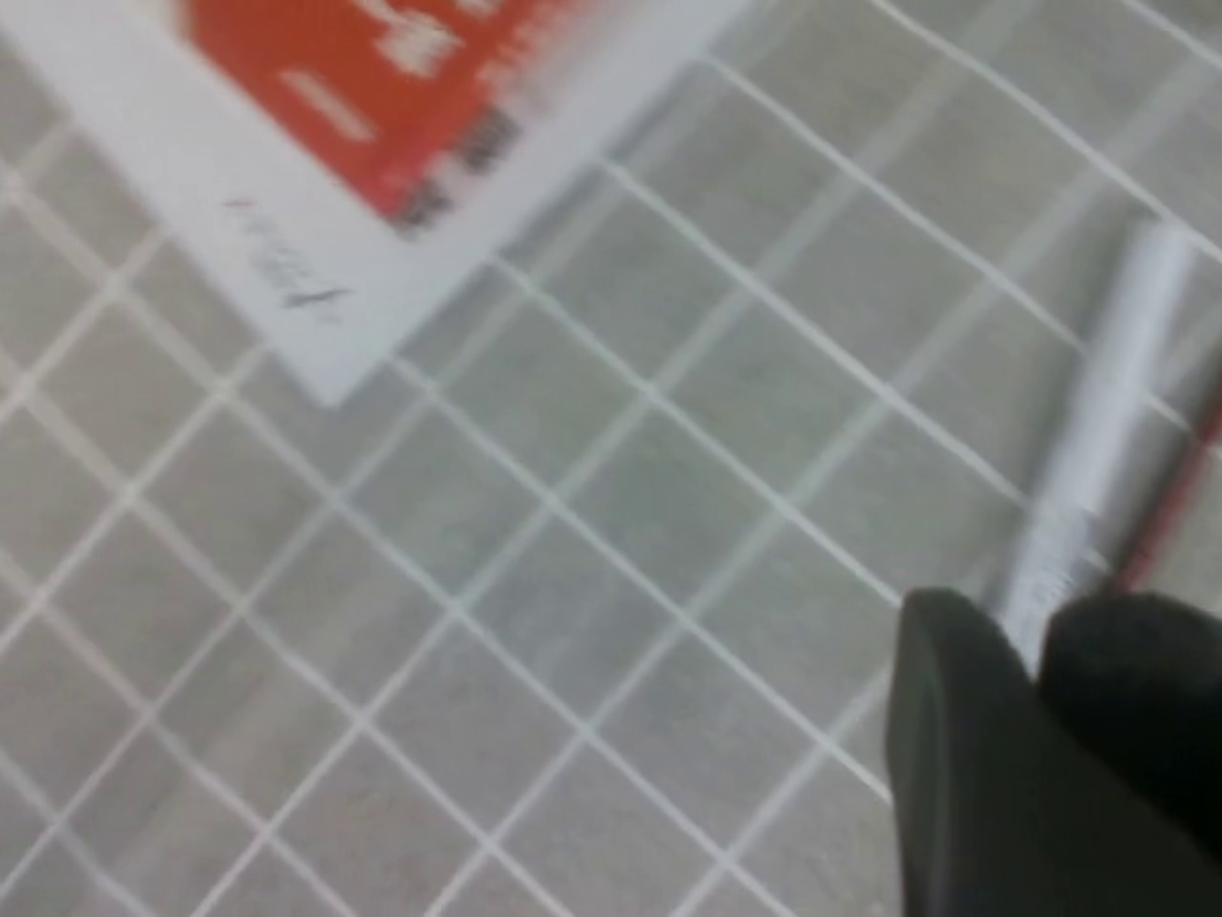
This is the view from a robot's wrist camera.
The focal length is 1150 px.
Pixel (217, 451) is 0.0 centimetres above the table.
